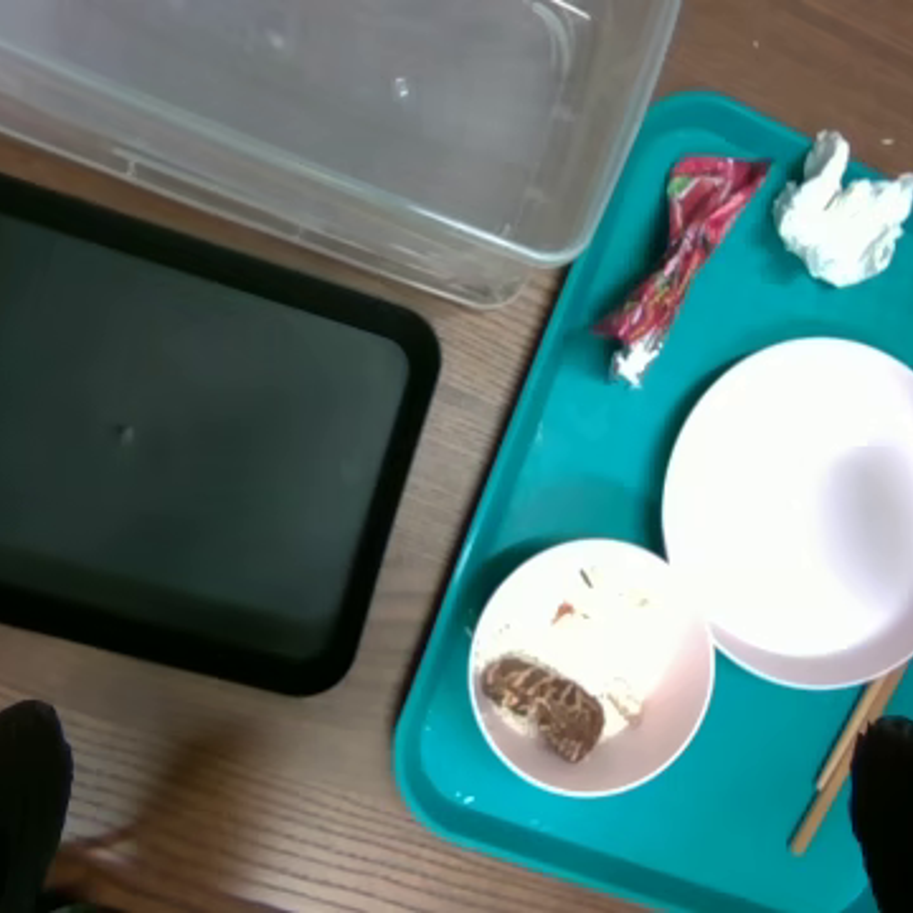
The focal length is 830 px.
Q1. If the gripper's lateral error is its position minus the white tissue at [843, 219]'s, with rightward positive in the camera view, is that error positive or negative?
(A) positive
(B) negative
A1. (B) negative

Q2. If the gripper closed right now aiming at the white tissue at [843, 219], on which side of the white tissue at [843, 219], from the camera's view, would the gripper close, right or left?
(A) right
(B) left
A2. (B) left

